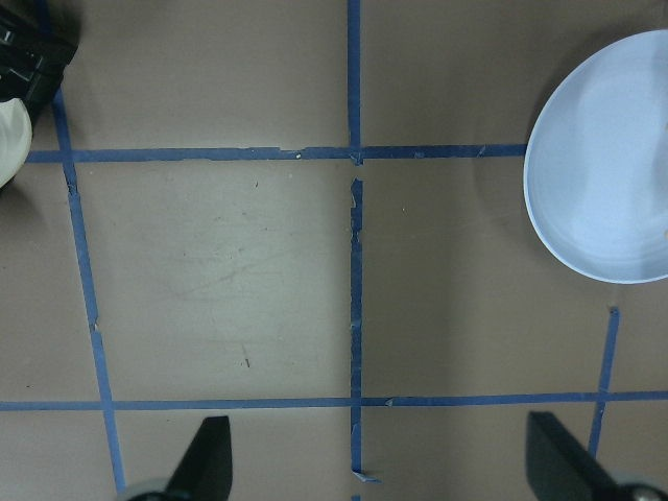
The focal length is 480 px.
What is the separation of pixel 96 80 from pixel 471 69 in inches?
11.81

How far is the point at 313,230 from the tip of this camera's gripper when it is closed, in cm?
27.8

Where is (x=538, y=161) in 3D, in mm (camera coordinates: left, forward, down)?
(-167, 402, -76)

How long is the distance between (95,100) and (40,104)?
4.1cm

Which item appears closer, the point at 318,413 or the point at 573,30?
the point at 573,30

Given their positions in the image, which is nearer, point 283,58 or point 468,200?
point 283,58

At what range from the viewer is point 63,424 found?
0.48 m

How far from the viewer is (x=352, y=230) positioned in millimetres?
425

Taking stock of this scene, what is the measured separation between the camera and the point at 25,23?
0.37 m

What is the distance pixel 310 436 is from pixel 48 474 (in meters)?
0.27

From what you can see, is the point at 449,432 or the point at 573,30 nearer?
the point at 573,30

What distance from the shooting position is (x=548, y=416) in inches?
5.48

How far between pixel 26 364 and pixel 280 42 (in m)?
0.38

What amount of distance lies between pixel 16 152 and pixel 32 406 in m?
0.26

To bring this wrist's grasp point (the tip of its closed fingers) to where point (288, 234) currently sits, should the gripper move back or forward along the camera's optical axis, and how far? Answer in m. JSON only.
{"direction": "forward", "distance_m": 0.265}

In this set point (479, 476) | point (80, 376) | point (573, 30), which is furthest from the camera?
point (479, 476)

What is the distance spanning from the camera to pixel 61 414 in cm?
47.5

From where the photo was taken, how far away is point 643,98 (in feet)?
1.29

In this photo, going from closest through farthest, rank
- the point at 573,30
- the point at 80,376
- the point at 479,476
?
1. the point at 573,30
2. the point at 80,376
3. the point at 479,476

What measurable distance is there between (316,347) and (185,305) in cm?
12.7

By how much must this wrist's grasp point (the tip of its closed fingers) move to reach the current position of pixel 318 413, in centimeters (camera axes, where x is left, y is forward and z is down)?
(3.0, 31.8, 10.2)

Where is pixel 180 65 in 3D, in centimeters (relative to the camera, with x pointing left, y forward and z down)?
(12.4, 38.4, -14.9)

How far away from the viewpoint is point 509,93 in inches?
15.51

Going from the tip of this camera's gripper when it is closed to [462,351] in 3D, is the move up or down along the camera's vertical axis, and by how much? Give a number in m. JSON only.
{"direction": "down", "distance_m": 0.036}

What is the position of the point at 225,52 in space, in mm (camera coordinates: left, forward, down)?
(87, 382, -158)

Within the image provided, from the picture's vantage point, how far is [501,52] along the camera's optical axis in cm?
38.5

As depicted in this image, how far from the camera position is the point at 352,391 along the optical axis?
472 mm
